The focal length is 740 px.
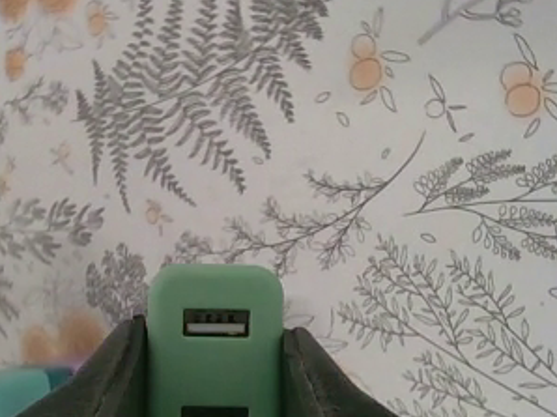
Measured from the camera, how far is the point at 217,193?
31.7cm

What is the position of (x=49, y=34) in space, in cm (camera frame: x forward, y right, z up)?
(38.4, -12.1, 9.1)

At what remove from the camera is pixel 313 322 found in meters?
0.290

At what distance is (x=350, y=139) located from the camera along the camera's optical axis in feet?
0.905

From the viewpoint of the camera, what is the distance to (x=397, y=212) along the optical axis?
266 millimetres

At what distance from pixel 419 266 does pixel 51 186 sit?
0.217 metres

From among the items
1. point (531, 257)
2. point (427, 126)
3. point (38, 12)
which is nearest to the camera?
point (531, 257)

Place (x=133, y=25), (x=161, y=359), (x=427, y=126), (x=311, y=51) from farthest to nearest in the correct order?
(x=133, y=25) > (x=311, y=51) > (x=427, y=126) > (x=161, y=359)

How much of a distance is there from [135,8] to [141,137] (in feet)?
0.196

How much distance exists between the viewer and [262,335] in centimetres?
13.5

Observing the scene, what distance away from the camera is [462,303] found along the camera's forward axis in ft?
0.826

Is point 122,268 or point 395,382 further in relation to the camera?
point 122,268

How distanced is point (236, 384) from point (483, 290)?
136 mm

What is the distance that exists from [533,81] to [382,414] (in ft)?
0.550

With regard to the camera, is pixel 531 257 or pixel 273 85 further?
pixel 273 85

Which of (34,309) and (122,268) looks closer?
(122,268)

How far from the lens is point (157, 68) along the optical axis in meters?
0.336

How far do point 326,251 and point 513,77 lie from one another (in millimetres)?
92

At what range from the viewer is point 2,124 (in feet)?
1.362

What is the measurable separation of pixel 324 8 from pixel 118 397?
0.691 ft

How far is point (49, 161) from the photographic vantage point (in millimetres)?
389

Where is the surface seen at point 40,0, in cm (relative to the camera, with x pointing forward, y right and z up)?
(38.8, -12.7, 11.0)

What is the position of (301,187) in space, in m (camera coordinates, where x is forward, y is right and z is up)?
(0.290, 0.009, 0.008)
